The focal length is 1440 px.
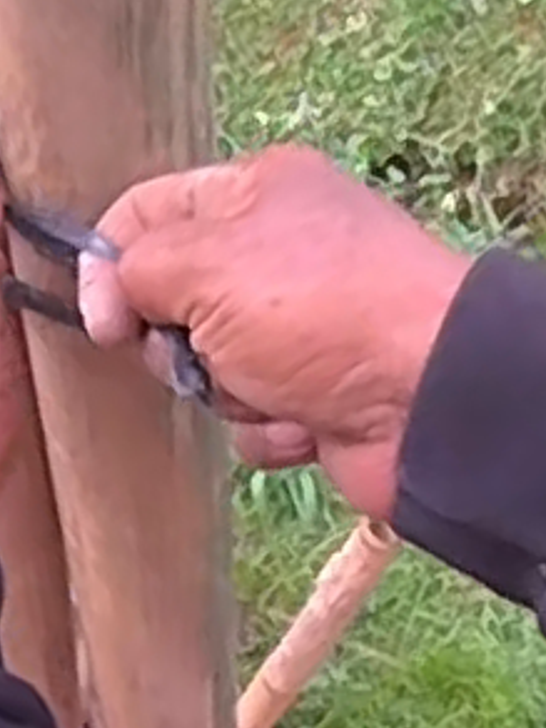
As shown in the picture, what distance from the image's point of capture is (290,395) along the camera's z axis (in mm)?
334

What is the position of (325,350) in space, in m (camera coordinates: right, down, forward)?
(0.012, -0.003, 0.326)

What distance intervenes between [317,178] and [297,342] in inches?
1.91

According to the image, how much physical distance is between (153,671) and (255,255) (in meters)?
0.355

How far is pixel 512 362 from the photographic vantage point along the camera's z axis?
0.320 m

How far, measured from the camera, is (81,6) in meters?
0.383

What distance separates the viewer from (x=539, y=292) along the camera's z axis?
323 mm

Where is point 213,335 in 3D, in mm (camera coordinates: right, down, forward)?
(-14, -7, 341)

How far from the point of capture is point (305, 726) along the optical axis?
2.059 meters

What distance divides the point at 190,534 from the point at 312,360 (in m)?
0.267

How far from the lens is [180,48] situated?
412mm

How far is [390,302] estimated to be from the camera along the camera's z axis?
0.324m

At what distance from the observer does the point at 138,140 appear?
1.382 ft

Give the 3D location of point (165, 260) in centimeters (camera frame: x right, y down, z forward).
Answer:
(-2.6, -2.5, 35.2)

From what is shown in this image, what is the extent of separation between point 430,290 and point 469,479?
43 mm

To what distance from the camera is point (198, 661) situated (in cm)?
65.4
